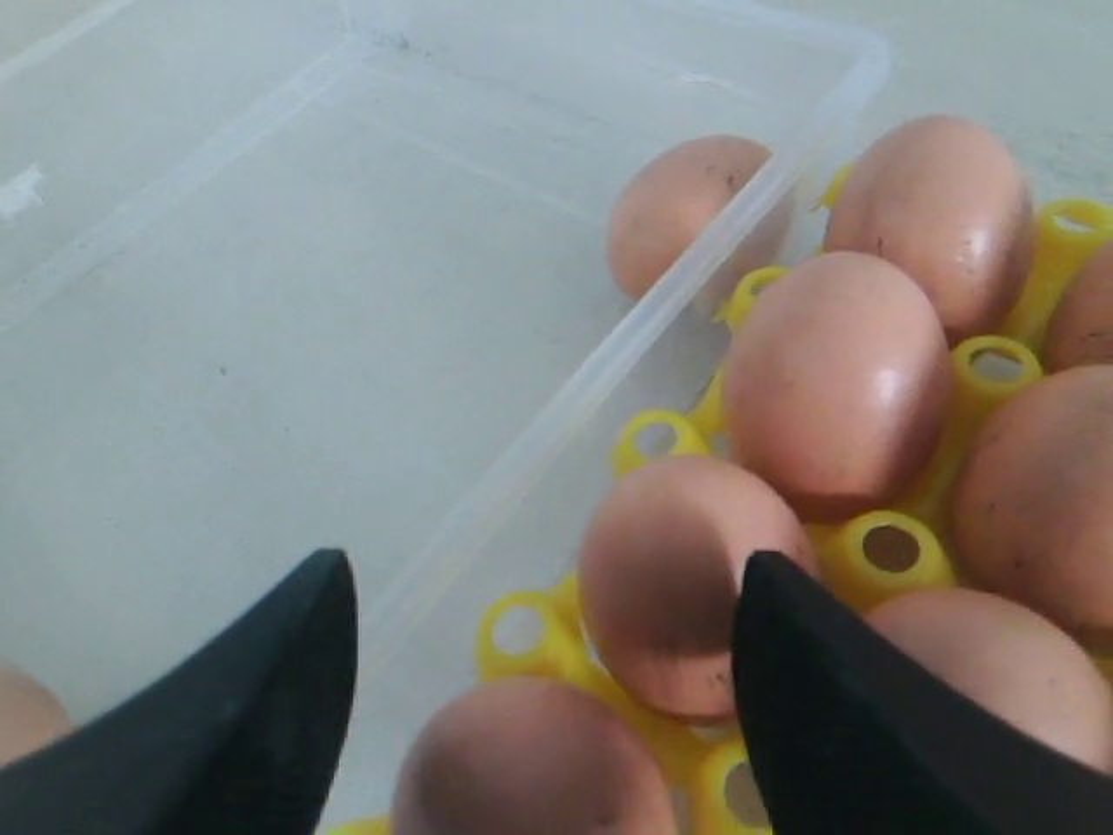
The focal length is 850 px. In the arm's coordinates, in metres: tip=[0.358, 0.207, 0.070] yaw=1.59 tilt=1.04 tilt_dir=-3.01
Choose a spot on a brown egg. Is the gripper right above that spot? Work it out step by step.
Brown egg: at (527, 755)
Spot straight below the gripper: (582, 690)
Error right in the picture: about -0.004 m
Error up in the picture: about -0.016 m
Picture right, in the arm's axes = (cos(yaw), sin(yaw)) = (cos(1.59), sin(1.59)) = (-0.019, 1.000)
Picture up, in the arm's axes = (-sin(yaw), cos(yaw)) = (-1.000, -0.019)
Move = error right * picture right + error up * picture up = -0.004 * (-0.019, 1.000) + (-0.016) * (-1.000, -0.019) = (0.016, -0.004) m
New position = tip + move = (0.358, 0.207) + (0.016, -0.004) = (0.374, 0.203) m
Length of the move = sqrt(0.016^2 + (-0.004)^2) = 0.016 m
Lined up (within 0.02 m)? 0.016 < 0.02, so yes
